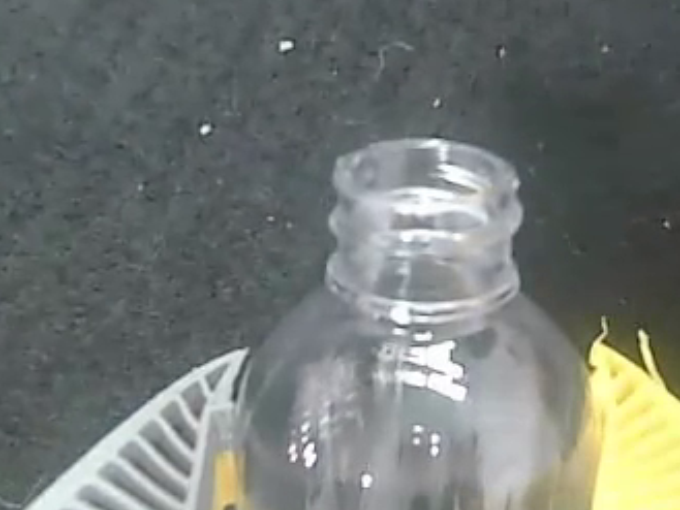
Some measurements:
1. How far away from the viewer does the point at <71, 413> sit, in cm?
15.4 cm.
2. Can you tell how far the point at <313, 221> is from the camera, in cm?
13.8 cm.
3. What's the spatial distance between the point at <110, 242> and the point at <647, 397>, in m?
0.080 m.
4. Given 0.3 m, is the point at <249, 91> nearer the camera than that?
Yes.
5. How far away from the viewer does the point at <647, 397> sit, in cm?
11.5 cm.
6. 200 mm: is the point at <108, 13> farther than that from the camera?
No.
